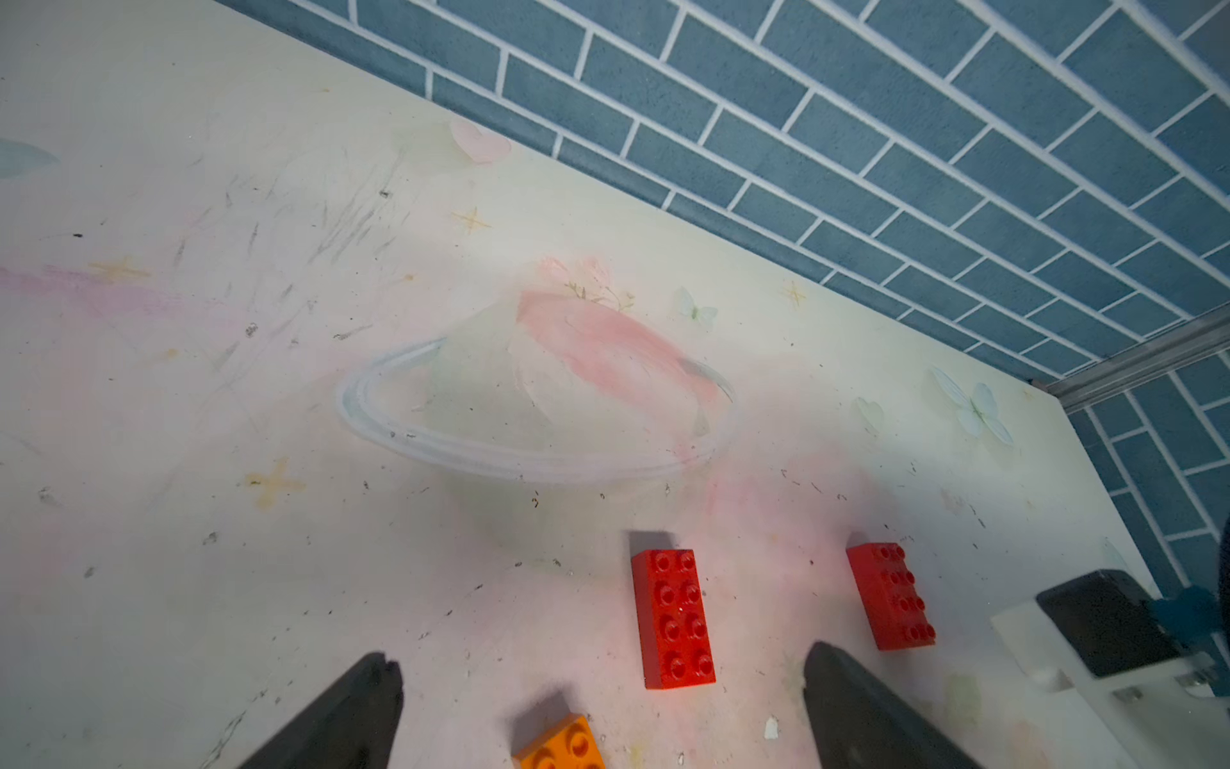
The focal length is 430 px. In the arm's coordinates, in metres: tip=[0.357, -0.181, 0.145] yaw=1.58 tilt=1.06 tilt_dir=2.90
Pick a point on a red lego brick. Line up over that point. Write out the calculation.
Red lego brick: pixel (676, 655)
Where the gripper would land: (487, 674)
Error right in the picture ≈ 0.090 m
Error up in the picture ≈ 0.007 m
Picture right, in the arm's axes = (cos(yaw), sin(yaw)) = (cos(1.58), sin(1.58)) = (-0.009, 1.000)
Picture up, in the arm's axes = (-sin(yaw), cos(yaw)) = (-1.000, -0.009)
Move = error right · picture right + error up · picture up = 0.090 · (-0.009, 1.000) + 0.007 · (-1.000, -0.009) = (-0.008, 0.090) m
New position = tip + move = (0.357, -0.181) + (-0.008, 0.090) = (0.349, -0.091) m
Length of the move = √((-0.008)² + 0.090²) = 0.090 m
Lined up before the move (within 0.02 m)? 0.090 ≥ 0.02, so no
